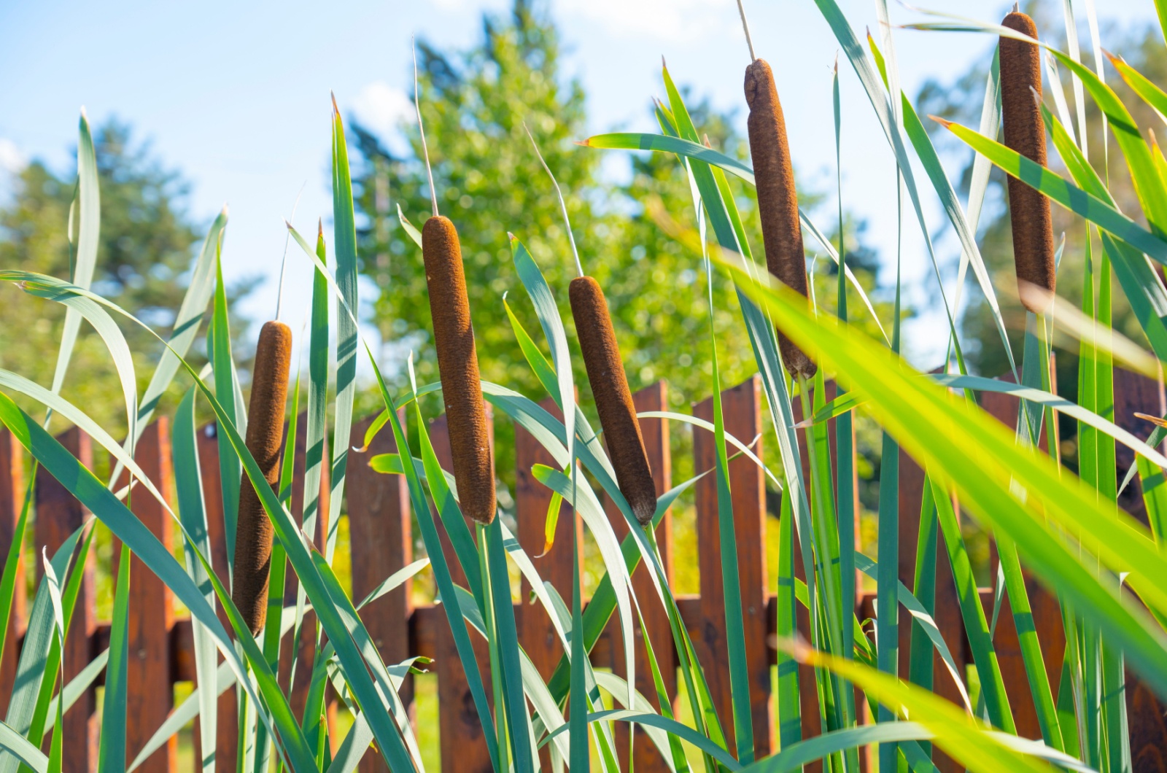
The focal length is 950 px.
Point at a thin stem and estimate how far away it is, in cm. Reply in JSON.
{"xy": [423, 133], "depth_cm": 47.8}
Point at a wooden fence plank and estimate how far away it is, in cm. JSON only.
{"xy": [746, 558], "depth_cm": 148.8}
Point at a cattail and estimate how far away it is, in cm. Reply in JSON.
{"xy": [776, 197], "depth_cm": 52.4}
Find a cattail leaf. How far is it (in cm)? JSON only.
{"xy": [342, 330], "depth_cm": 59.4}
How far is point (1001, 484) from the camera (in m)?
0.279
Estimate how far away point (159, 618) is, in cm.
161.7
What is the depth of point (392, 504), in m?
1.581
